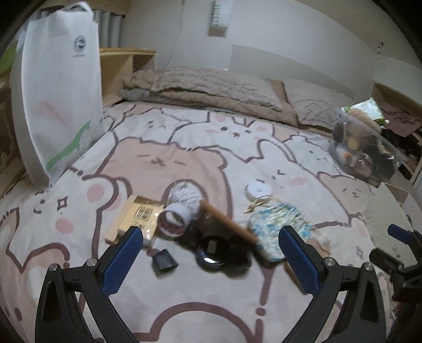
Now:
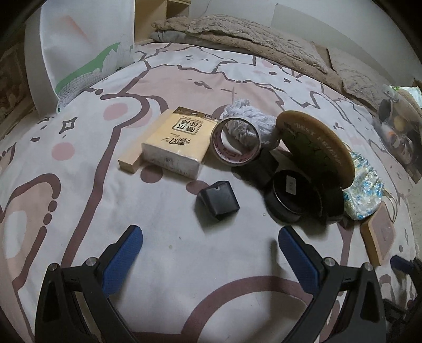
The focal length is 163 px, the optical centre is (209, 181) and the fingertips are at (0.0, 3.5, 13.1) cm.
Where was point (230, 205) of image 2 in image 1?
[168, 264]
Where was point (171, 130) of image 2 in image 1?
[132, 218]
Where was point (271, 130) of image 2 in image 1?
[198, 209]
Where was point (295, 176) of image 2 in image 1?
[216, 239]
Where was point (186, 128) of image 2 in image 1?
[142, 216]
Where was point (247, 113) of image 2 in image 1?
[182, 198]
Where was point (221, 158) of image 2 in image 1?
[165, 233]
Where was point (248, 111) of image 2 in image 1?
[183, 196]
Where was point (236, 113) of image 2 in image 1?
[176, 197]
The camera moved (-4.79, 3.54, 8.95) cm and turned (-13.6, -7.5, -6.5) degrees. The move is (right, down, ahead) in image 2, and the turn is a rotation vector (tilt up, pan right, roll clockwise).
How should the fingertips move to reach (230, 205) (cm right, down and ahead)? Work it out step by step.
Same point in image 1: (168, 264)
Lens distortion: too large to triangulate
Estimated depth ~ 10.8 cm
Right of the camera = (x - centre x) * depth / focal length = (230 - 209) * 10.8 / 163 = 1.4 cm
Down from the camera = (y - centre y) * depth / focal length = (205 - 181) * 10.8 / 163 = 1.6 cm
From the fingertips = (right, down, depth) - fingertips = (1.4, 1.6, 10.8) - (0.0, 3.5, 13.1) = (1.4, -1.9, -2.3) cm
Between the fingers? no
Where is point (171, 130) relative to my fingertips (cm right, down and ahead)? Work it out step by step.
Same point in image 1: (132, 218)
Lens distortion: too large to triangulate
Estimated depth ~ 13.6 cm
Right of the camera ~ -3.4 cm
Down from the camera ~ -4.5 cm
From the fingertips = (right, down, depth) - fingertips = (-3.4, -4.5, 13.6) - (0.0, 3.5, 13.1) = (-3.4, -8.0, 0.5) cm
Between the fingers? no
